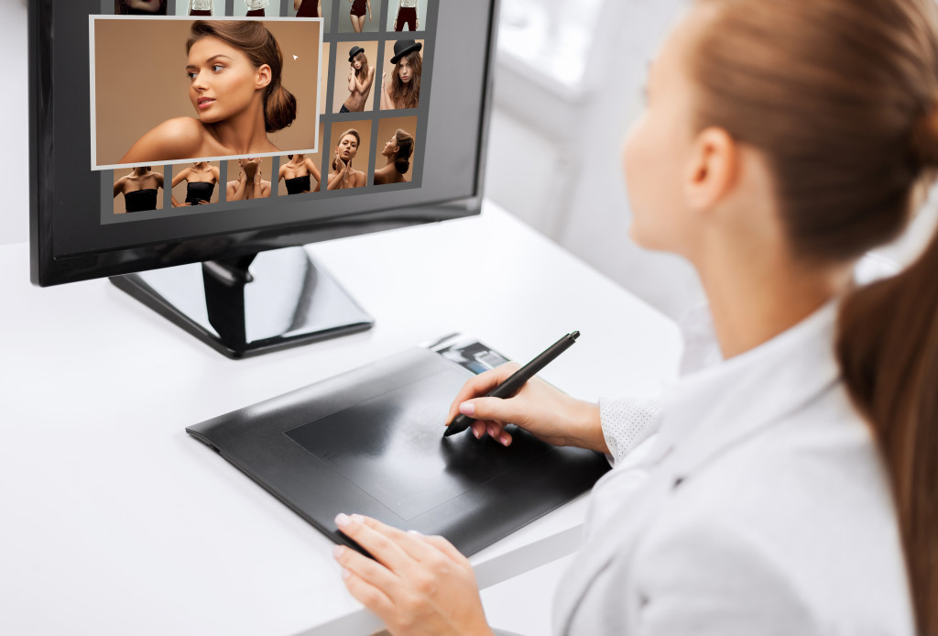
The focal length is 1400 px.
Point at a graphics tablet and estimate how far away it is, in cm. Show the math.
Location: (397, 452)
Edge pixels: (187, 430), (592, 482)
Apparent span = √((592 - 187)² + (482 - 430)²) = 408 px
Actual span ≈ 31.0 cm
Distance = focal length × actual span / apparent span = 1400 × 31.0 / 408 = 106.4 cm
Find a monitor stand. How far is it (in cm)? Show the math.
Location: (251, 302)
Edge pixels: (111, 281), (374, 321)
Apparent span = √((374 - 111)² + (321 - 281)²) = 266 px
Actual span ≈ 23.3 cm
Distance = focal length × actual span / apparent span = 1400 × 23.3 / 266 = 122.6 cm
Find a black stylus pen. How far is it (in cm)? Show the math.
Location: (516, 380)
Edge pixels: (443, 436), (579, 332)
Apparent span = √((579 - 443)² + (436 - 332)²) = 171 px
Actual span ≈ 13.7 cm
Distance = focal length × actual span / apparent span = 1400 × 13.7 / 171 = 112.2 cm
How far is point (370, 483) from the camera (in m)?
1.03
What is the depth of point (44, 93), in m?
1.00
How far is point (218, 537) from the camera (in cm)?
97.2
